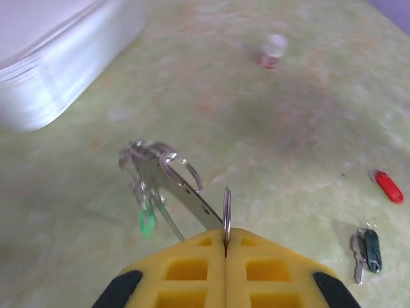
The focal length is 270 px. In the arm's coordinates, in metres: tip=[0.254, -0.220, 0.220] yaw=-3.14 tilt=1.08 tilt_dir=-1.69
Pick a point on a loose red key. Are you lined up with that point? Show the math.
Loose red key: pixel (389, 186)
Where the gripper would land if lowered vertically: (178, 279)
Gap right in the picture ≈ 0.277 m
Gap up in the picture ≈ 0.125 m
Picture right, in the arm's axes = (cos(yaw), sin(yaw)) = (cos(-3.14), sin(-3.14)) = (-1.000, -0.002)
Picture up, in the arm's axes = (-sin(yaw), cos(yaw)) = (0.002, -1.000)
Move = gap right × picture right + gap up × picture up = 0.277 × (-1.000, -0.002) + 0.125 × (0.002, -1.000) = (-0.277, -0.126) m
Target = tip + move = (0.254, -0.220) + (-0.277, -0.126) = (-0.023, -0.346) m
Length of the move = √((-0.277)² + (-0.126)²) = 0.304 m
Lined up (within 0.02 m)? 0.304 ≥ 0.02, so no
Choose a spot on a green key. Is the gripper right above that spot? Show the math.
Green key: pixel (147, 220)
Where the gripper would land if lowered vertically: (178, 279)
Gap right in the picture ≈ -0.038 m
Gap up in the picture ≈ 0.052 m
Picture right, in the arm's axes = (cos(yaw), sin(yaw)) = (cos(-3.14), sin(-3.14)) = (-1.000, -0.002)
Picture up, in the arm's axes = (-sin(yaw), cos(yaw)) = (0.002, -1.000)
Move = gap right × picture right + gap up × picture up = -0.038 × (-1.000, -0.002) + 0.052 × (0.002, -1.000) = (0.038, -0.052) m
Target = tip + move = (0.254, -0.220) + (0.038, -0.052) = (0.292, -0.272) m
Length of the move = √(0.038² + (-0.052)²) = 0.064 m
Lined up (within 0.02 m)? 0.064 ≥ 0.02, so no
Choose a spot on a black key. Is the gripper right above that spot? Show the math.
Black key: pixel (372, 248)
Where the gripper would land if lowered vertically: (178, 279)
Gap right in the picture ≈ 0.225 m
Gap up in the picture ≈ 0.040 m
Picture right, in the arm's axes = (cos(yaw), sin(yaw)) = (cos(-3.14), sin(-3.14)) = (-1.000, -0.002)
Picture up, in the arm's axes = (-sin(yaw), cos(yaw)) = (0.002, -1.000)
Move = gap right × picture right + gap up × picture up = 0.225 × (-1.000, -0.002) + 0.040 × (0.002, -1.000) = (-0.225, -0.040) m
Target = tip + move = (0.254, -0.220) + (-0.225, -0.040) = (0.029, -0.260) m
Length of the move = √((-0.225)² + (-0.040)²) = 0.229 m
Lined up (within 0.02 m)? 0.229 ≥ 0.02, so no
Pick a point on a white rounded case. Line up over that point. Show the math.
White rounded case: pixel (56, 57)
Where the gripper would land if lowered vertically: (178, 279)
Gap right in the picture ≈ -0.148 m
Gap up in the picture ≈ 0.184 m
Picture right, in the arm's axes = (cos(yaw), sin(yaw)) = (cos(-3.14), sin(-3.14)) = (-1.000, -0.002)
Picture up, in the arm's axes = (-sin(yaw), cos(yaw)) = (0.002, -1.000)
Move = gap right × picture right + gap up × picture up = -0.148 × (-1.000, -0.002) + 0.184 × (0.002, -1.000) = (0.148, -0.184) m
Target = tip + move = (0.254, -0.220) + (0.148, -0.184) = (0.402, -0.404) m
Length of the move = √(0.148² + (-0.184)²) = 0.236 m
Already lined up (within 0.02 m)? 0.236 ≥ 0.02, so no
